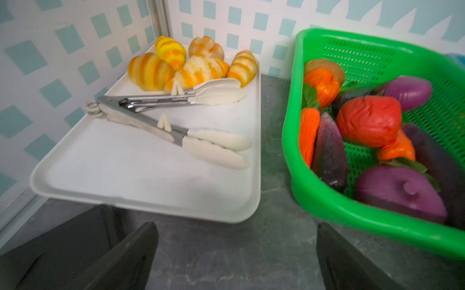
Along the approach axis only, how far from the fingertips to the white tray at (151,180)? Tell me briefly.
Something like 4.0 inches.
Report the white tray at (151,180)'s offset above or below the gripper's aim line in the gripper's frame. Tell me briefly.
It's 1.9 inches down in the gripper's frame.
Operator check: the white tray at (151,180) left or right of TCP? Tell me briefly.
My answer: left.
